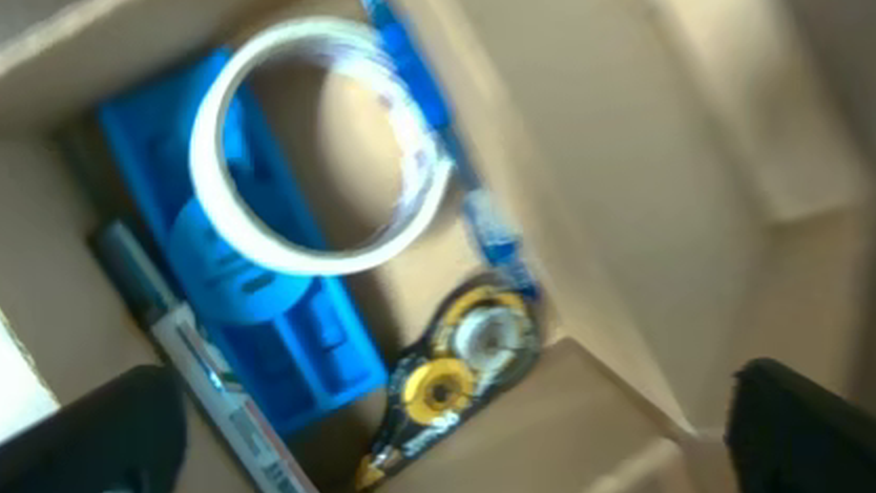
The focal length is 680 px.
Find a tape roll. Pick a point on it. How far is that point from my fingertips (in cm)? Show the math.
Where the fingertips would meet: at (448, 412), depth ≈ 9.5 cm
Tape roll: at (337, 43), depth ≈ 24.9 cm
Ahead = object depth - fingertip depth = 24.9 - 9.5 = 15.4 cm
Right of the fingertips ≈ -4.1 cm
Down from the fingertips ≈ -7.9 cm
Distance = √(ahead² + right² + down²) = √(15.4² + (-4.1)² + (-7.9)²) = 17.8 cm
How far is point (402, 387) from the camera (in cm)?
26.1
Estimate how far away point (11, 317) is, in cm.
17.4
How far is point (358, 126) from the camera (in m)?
0.277
